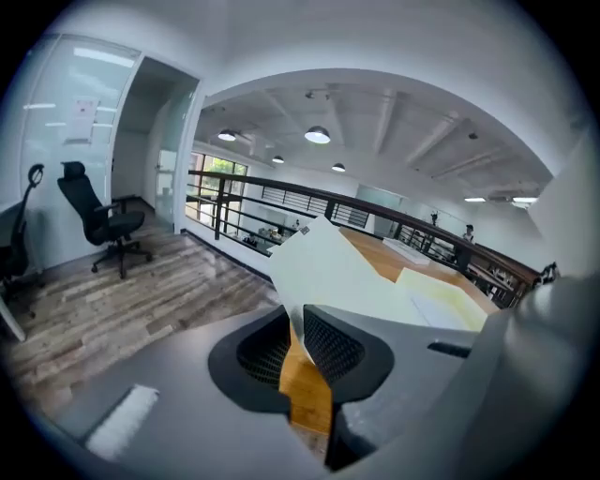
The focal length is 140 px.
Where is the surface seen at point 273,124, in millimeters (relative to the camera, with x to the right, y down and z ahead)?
(-868, -4052, 4214)

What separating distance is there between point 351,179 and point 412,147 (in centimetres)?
274.3

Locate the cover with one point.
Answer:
(323, 262)

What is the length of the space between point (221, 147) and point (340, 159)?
4.68 m

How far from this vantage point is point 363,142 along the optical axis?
4.45 meters

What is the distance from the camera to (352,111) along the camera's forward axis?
2.99 m

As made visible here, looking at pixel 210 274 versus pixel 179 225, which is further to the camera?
pixel 179 225

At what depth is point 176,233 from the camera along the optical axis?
1.72m

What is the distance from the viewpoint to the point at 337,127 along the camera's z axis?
3.86m

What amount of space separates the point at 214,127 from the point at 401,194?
24.987 feet

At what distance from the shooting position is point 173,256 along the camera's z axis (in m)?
1.27

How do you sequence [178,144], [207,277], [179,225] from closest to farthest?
[207,277]
[178,144]
[179,225]

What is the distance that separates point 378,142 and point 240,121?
4.93 metres

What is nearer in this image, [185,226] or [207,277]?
[207,277]

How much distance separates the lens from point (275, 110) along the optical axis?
133.51 inches

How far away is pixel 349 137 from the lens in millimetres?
4435

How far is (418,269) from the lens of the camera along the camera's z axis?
534mm

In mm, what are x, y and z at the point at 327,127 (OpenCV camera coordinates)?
(1006, -3719, 3986)
